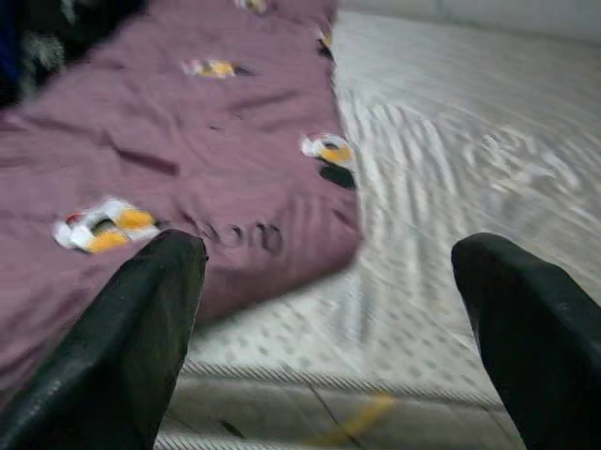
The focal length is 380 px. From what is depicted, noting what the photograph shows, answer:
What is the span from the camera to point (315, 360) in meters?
0.332

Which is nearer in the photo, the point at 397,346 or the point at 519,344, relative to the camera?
the point at 519,344

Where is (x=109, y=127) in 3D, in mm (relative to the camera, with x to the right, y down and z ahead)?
(-262, -129, 520)

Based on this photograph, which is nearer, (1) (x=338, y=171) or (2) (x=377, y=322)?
(2) (x=377, y=322)

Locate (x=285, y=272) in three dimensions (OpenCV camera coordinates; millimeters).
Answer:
(-15, 47, 356)

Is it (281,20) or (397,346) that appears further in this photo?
(281,20)

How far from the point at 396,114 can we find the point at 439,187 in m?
0.234

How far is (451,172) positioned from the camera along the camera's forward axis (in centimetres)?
59.4

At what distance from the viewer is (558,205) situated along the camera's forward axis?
555mm

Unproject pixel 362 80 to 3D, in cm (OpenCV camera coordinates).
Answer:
(13.6, -31.5, 84.6)

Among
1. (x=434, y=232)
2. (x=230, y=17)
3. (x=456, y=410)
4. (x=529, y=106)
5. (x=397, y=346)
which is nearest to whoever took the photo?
(x=456, y=410)

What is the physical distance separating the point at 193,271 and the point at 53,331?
24.2 cm

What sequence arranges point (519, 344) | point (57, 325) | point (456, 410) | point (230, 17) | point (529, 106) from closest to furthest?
1. point (519, 344)
2. point (57, 325)
3. point (456, 410)
4. point (529, 106)
5. point (230, 17)

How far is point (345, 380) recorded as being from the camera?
321 millimetres

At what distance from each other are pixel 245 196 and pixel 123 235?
123 millimetres

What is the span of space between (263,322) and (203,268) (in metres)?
0.264

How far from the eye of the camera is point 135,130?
0.523 m

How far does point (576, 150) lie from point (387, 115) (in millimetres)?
348

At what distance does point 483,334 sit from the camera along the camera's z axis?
88 mm

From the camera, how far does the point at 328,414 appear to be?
12.44 inches

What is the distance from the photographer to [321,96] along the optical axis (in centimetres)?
67.7

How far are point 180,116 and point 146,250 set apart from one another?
535mm

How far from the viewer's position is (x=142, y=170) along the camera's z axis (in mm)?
470
